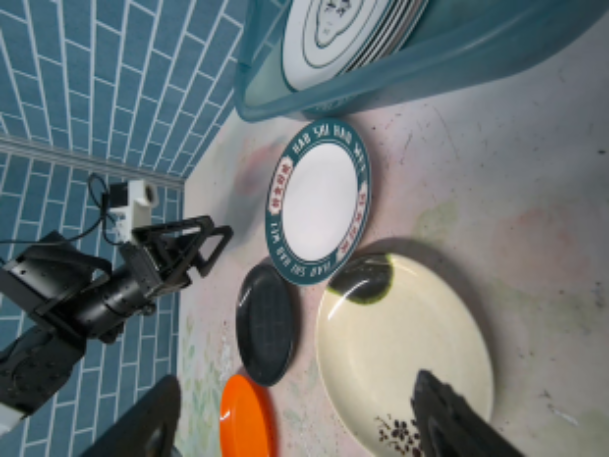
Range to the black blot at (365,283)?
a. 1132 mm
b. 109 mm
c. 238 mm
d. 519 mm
c. 238 mm
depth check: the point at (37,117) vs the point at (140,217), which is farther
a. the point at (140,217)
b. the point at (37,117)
b. the point at (37,117)
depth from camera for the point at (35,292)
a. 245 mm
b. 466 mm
a. 245 mm
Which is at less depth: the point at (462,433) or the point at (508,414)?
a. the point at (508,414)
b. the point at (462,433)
b. the point at (462,433)
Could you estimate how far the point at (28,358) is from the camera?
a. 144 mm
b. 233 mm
b. 233 mm
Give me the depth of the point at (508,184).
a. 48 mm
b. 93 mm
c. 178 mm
c. 178 mm
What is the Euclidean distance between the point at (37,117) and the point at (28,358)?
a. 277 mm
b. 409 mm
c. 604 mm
c. 604 mm
